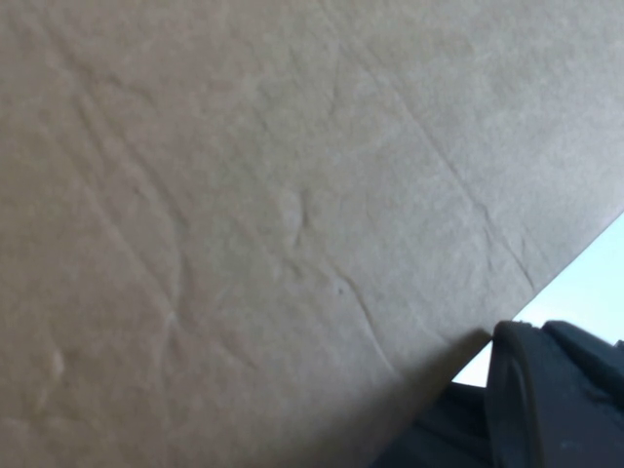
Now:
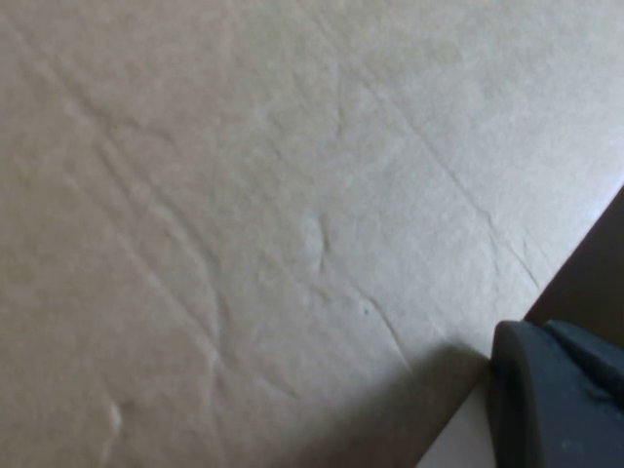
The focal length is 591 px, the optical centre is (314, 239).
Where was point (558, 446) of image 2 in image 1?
on the gripper
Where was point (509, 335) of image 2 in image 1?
on the gripper
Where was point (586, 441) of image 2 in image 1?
on the gripper
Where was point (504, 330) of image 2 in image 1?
on the gripper
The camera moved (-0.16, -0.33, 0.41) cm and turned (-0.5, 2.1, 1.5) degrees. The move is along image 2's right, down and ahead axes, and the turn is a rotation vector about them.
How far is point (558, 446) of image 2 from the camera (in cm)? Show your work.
In image 1: it moves with the camera, so can't triangulate
Depth by eye ≈ 6.5 cm
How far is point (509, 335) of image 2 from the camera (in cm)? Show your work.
In image 1: it moves with the camera, so can't triangulate
Depth by eye ≈ 8.8 cm
